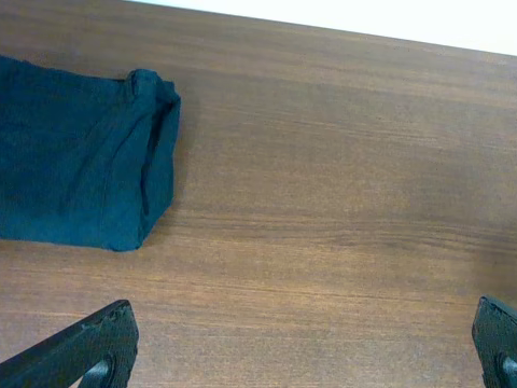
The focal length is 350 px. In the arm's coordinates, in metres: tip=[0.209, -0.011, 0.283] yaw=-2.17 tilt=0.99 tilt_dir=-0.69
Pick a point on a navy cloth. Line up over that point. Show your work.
Navy cloth: at (71, 134)
Where the gripper would land: (267, 375)
Offset right in the image ≈ -0.243 m
Offset up in the image ≈ 0.243 m
Image right, in the arm's axes = (cos(yaw), sin(yaw)) = (cos(-2.17), sin(-2.17)) = (-0.564, -0.826)
Image up, in the arm's axes = (-sin(yaw), cos(yaw)) = (0.826, -0.564)
Move = offset right × image right + offset up × image up = -0.243 × (-0.564, -0.826) + 0.243 × (0.826, -0.564) = (0.338, 0.064) m
Target = tip + move = (0.209, -0.011) + (0.338, 0.064) = (0.547, 0.053) m
Length of the move = √(0.338² + 0.064²) = 0.344 m
Lined up before moving (within 0.02 m)? 0.344 ≥ 0.02, so no
